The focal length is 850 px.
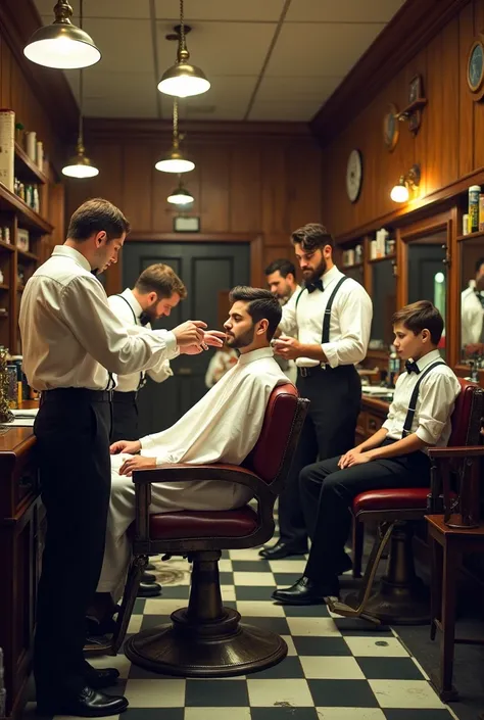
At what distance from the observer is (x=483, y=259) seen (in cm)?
406

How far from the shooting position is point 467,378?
13.5 ft

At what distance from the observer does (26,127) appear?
216 inches

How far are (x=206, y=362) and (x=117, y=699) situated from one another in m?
4.88

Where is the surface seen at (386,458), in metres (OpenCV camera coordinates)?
(0.61, 0.41, 3.56)

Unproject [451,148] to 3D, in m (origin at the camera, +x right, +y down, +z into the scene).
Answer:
(1.08, -1.09, 4.36)

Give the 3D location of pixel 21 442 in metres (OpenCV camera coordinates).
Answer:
(-0.66, 0.25, 2.54)

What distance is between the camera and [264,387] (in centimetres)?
306

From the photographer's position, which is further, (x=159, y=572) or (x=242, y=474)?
(x=159, y=572)

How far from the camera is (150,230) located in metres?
7.30

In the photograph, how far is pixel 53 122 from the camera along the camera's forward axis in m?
6.70

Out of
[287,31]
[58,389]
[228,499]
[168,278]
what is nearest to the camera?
[58,389]

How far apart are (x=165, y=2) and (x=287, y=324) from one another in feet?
6.13

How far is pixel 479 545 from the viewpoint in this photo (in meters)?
2.76

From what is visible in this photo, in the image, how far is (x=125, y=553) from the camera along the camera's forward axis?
9.59 feet

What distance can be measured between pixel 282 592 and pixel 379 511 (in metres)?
0.66

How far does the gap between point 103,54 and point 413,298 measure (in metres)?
2.52

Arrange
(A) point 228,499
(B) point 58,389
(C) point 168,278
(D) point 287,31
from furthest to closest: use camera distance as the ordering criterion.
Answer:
(D) point 287,31 → (C) point 168,278 → (A) point 228,499 → (B) point 58,389

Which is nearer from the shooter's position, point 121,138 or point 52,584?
point 52,584

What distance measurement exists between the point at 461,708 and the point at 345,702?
0.36m

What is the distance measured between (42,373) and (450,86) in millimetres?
2891

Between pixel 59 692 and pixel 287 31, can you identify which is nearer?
pixel 59 692

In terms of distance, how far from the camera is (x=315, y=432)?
4312mm
